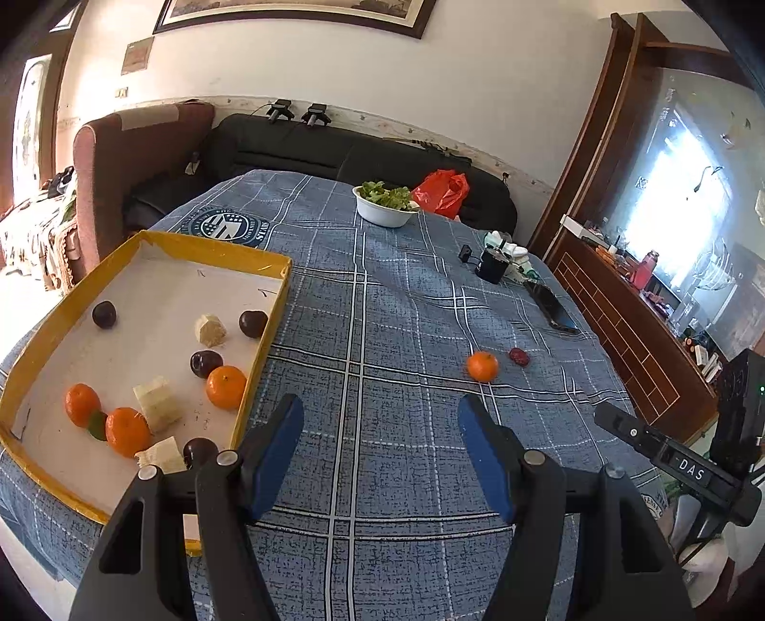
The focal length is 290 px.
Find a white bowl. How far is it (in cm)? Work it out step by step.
Pixel: (383, 216)
Edges: (356, 201), (408, 219)
Span in the image = sqrt((408 - 356)^2 + (219 - 201)^2) = 55 px
True span ≈ 11.5 cm
Distance = focal length * true span / span in the image = 290 * 11.5 / 55 = 60.6 cm
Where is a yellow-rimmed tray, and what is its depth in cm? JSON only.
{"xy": [160, 281], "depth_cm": 28.0}
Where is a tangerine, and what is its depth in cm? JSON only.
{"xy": [227, 382], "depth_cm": 19.8}
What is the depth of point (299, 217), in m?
0.512
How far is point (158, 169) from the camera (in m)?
1.020
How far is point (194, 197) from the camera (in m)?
1.137
